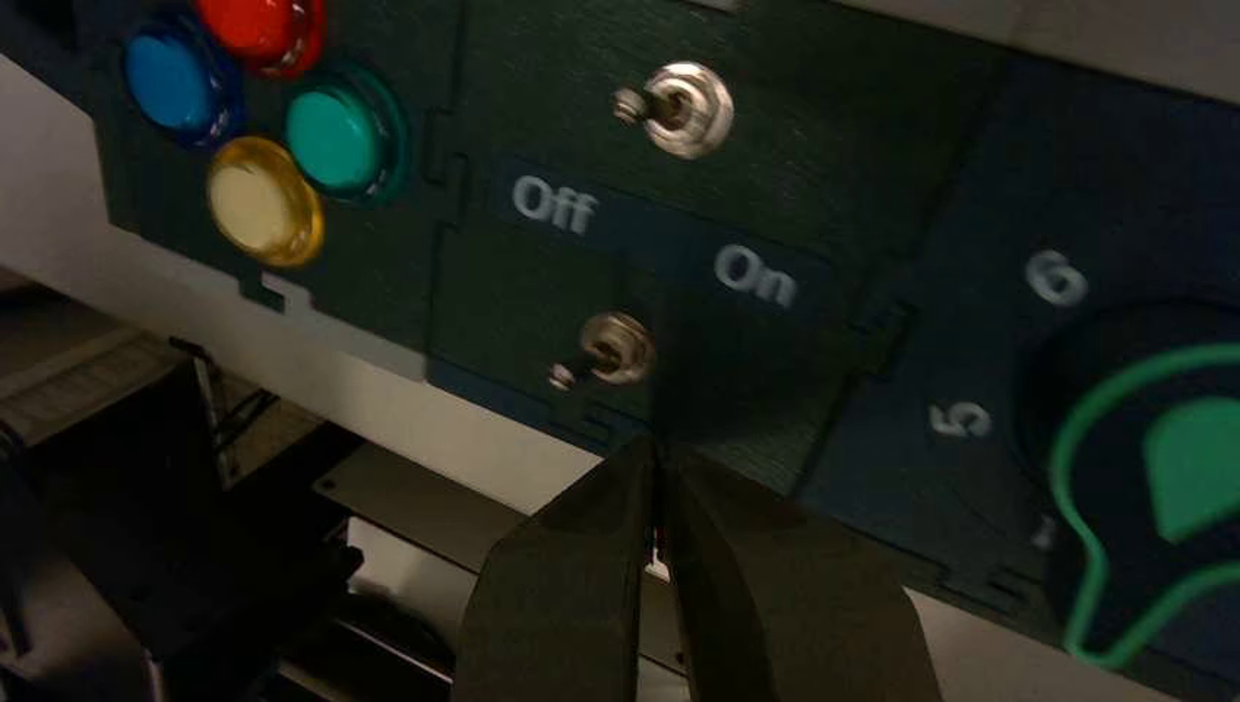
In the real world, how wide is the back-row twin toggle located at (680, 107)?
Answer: 1.9cm
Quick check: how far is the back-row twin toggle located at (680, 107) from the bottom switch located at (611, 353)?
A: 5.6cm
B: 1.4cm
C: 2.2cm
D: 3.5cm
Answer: A
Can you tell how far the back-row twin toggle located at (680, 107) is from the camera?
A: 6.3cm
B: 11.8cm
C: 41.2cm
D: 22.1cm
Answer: B
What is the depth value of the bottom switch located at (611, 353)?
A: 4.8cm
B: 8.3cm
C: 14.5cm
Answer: C
